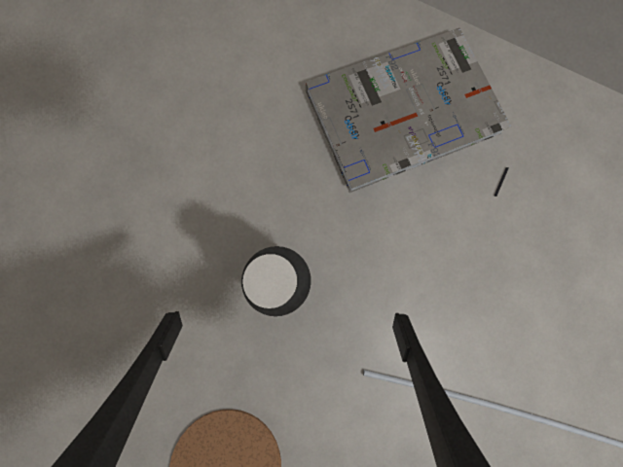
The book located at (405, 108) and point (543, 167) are 17.0 cm apart.
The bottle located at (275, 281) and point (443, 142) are 25.3 cm apart.
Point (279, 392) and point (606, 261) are 37.0 cm apart.
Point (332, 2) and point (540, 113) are 27.5 cm apart.
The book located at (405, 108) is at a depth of 33.2 cm.
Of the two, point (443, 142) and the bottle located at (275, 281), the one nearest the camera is the bottle located at (275, 281).
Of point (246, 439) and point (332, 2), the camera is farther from point (332, 2).
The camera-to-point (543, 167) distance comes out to 34.5 cm.
